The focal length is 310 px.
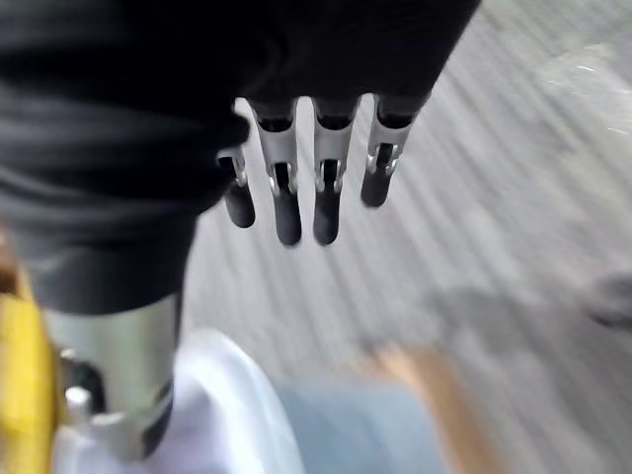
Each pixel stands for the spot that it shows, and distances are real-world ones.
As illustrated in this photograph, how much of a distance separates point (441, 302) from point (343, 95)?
0.592m

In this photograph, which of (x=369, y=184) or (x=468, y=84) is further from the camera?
(x=468, y=84)

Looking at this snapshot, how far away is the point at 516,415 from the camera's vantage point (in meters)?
0.499

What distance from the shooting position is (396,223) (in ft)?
2.236

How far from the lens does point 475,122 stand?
0.622 metres

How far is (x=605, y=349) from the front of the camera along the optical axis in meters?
0.442

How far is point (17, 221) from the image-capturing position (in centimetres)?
5.2

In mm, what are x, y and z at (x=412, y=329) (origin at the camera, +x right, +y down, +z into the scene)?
(222, 151, 619)

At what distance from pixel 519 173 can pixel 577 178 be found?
82 mm

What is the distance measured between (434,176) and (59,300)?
696 millimetres

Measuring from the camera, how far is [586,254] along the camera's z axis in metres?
0.475

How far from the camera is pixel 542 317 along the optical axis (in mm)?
499

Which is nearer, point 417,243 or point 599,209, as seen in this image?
point 599,209

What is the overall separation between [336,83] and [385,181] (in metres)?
0.092

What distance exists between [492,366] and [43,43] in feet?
2.116

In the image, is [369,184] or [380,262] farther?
[380,262]

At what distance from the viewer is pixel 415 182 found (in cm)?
67.2

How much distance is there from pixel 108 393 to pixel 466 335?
60.1 cm

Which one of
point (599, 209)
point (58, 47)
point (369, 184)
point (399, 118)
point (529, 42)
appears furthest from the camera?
point (529, 42)

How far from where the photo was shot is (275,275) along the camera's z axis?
0.870m

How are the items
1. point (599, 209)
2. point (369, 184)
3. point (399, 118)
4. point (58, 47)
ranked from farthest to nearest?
point (599, 209) > point (369, 184) > point (399, 118) > point (58, 47)

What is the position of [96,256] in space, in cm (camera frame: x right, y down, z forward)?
(-3.7, 0.0, 5.7)

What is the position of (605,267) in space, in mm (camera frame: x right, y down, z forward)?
(451, 20, 456)
